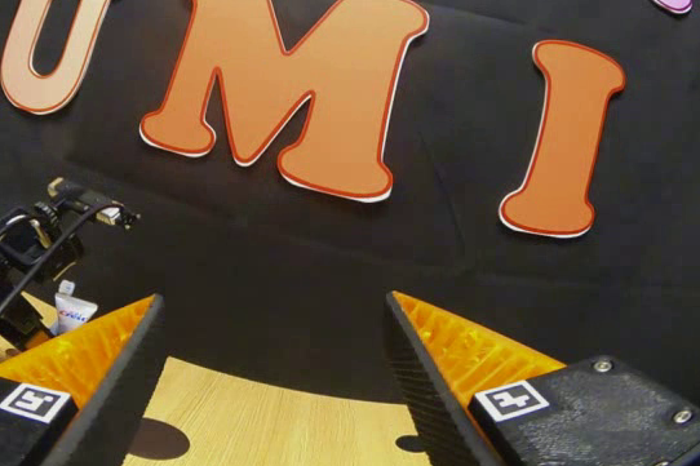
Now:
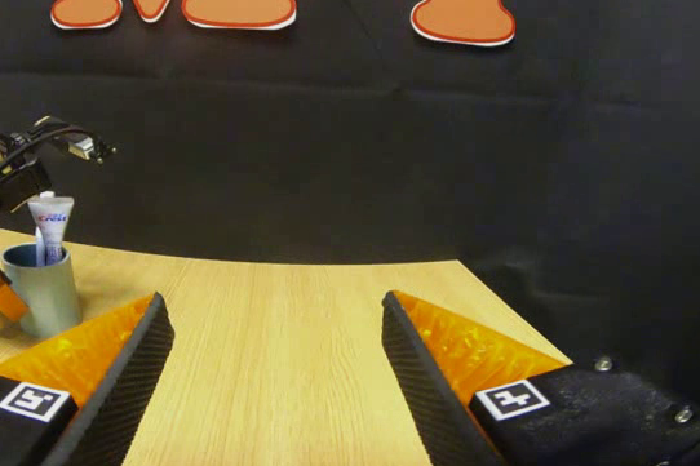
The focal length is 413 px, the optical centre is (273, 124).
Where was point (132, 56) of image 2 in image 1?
[215, 191]
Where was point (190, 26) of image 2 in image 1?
[282, 180]
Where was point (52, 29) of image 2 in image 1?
[138, 140]
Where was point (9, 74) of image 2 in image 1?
[82, 167]
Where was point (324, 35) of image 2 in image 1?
[411, 211]
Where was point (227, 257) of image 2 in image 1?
[258, 385]
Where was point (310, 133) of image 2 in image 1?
[372, 299]
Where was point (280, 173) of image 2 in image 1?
[332, 328]
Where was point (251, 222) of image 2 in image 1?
[290, 363]
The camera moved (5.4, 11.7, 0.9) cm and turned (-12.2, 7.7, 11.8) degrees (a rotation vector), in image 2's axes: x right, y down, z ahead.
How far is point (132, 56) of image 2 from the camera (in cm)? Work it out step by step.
Same point in image 1: (215, 191)
Lens distortion: too large to triangulate
Depth by eye ≈ 54.5 cm
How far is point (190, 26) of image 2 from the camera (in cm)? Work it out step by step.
Same point in image 1: (282, 180)
Lens distortion: too large to triangulate
Depth by eye ≈ 52.9 cm
